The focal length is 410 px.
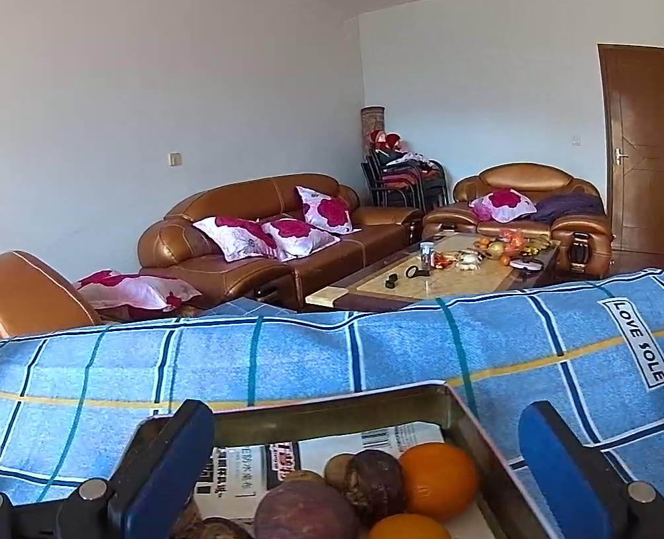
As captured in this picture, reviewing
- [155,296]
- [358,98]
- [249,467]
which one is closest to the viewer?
[249,467]

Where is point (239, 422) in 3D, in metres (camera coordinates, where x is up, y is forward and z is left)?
(-0.096, 0.241, 0.060)

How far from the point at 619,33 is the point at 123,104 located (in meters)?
4.38

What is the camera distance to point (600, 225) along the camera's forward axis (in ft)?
8.51

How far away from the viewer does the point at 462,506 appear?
0.565 ft

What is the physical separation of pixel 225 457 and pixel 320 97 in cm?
403.6

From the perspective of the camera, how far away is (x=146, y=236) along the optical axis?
2409 mm

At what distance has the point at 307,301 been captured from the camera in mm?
1585

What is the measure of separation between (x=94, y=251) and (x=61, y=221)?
0.29 metres

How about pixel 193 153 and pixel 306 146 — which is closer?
pixel 193 153

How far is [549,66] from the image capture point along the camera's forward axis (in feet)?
10.84

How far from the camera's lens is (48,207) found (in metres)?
1.91

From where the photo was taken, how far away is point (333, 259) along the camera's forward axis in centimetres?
247.0

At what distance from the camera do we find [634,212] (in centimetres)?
321.7

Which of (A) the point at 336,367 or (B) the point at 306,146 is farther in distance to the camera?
(B) the point at 306,146

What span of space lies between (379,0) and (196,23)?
227.1 cm

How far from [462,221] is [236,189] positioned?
1.80m

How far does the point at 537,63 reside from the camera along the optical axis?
3365 millimetres

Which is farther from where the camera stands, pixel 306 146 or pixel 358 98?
pixel 358 98

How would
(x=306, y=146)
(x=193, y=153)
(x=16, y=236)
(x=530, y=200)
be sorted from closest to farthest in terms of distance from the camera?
(x=16, y=236), (x=193, y=153), (x=530, y=200), (x=306, y=146)

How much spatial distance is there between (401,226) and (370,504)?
3.18 m

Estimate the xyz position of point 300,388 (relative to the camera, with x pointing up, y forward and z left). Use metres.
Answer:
(-0.086, 0.287, 0.024)

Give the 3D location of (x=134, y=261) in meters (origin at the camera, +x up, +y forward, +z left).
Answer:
(0.065, 2.414, 1.275)
